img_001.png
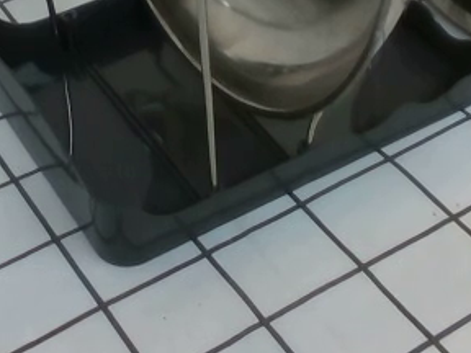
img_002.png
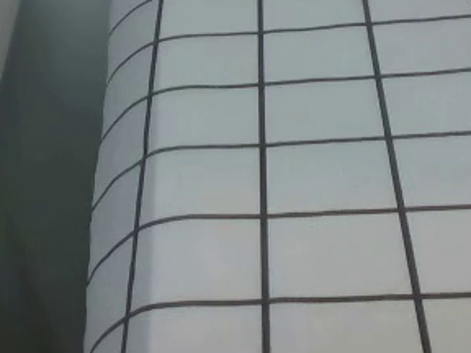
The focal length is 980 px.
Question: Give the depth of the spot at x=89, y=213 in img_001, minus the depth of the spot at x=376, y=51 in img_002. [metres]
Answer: -0.089 m.

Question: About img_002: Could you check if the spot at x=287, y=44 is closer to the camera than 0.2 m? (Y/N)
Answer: N.

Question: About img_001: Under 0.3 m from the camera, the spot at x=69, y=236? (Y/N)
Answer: N.

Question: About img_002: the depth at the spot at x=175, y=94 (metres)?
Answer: 0.466 m.

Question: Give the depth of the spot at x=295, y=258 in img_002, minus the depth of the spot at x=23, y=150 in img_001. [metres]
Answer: -0.060 m.

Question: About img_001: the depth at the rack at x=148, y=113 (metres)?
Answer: 0.456 m.

